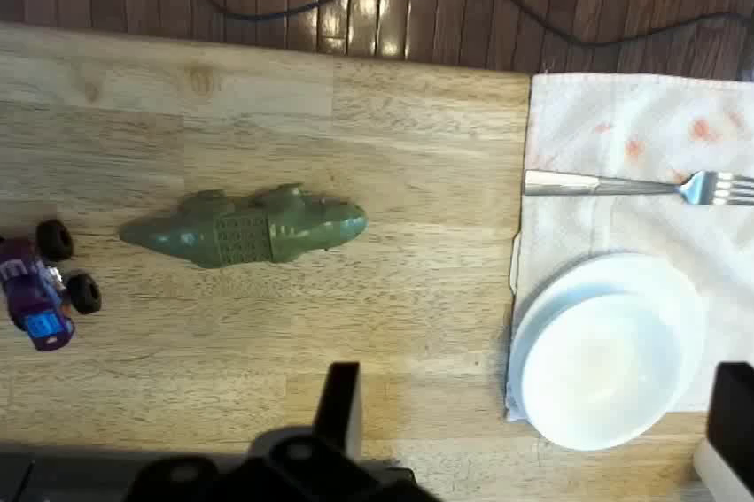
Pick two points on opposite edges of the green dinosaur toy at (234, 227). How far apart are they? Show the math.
Real span ≈ 16.7 cm
Opposite edges: (120, 235), (365, 218)
Span in the image = √((365 - 120)² + (235 - 218)²) = 246 px
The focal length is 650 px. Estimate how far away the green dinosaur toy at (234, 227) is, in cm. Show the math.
Depth = focal length × real span / span in the image = 650 × 16.7 / 246 = 44.1 cm
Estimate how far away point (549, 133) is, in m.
0.478
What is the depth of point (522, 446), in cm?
58.2
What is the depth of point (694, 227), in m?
0.523
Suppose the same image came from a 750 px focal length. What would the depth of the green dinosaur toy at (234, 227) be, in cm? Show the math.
Depth = focal length × real span / span in the image = 750 × 16.7 / 246 = 50.9 cm
